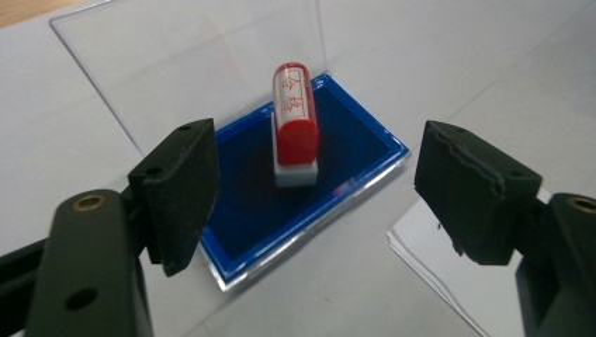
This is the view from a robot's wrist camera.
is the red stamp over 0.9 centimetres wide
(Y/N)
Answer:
Y.
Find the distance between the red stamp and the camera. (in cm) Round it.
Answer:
Roughly 13 centimetres.
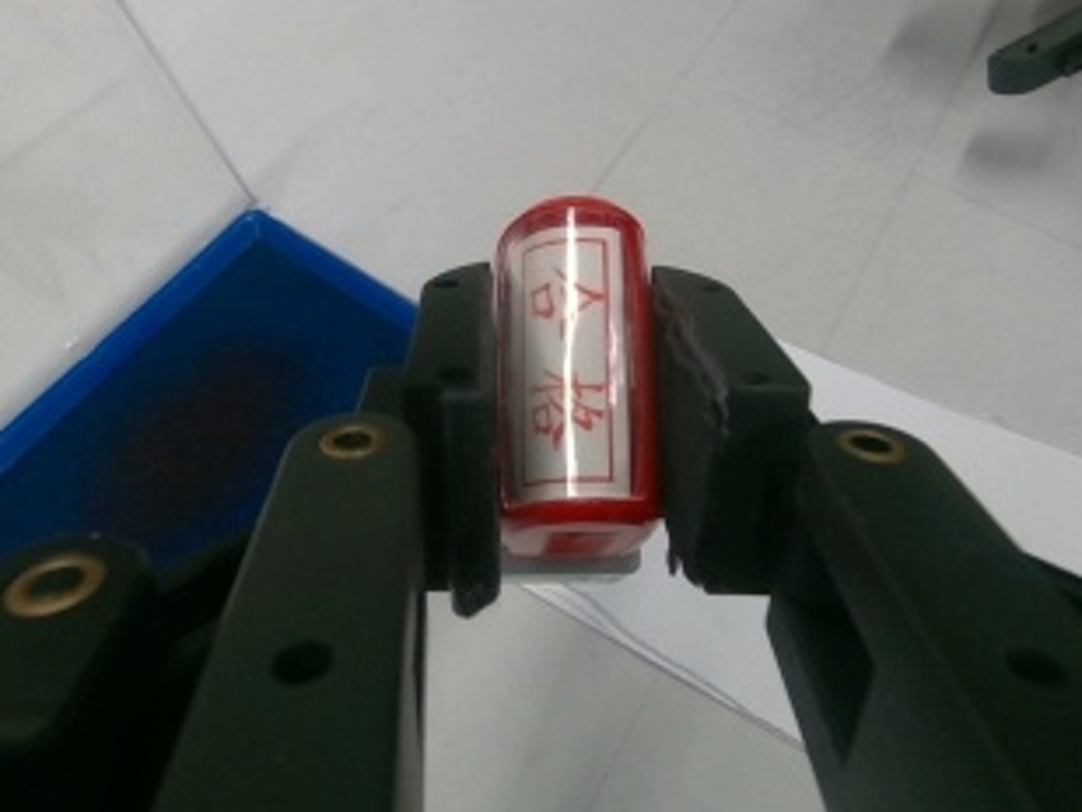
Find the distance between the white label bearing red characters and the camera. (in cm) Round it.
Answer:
Roughly 10 centimetres.
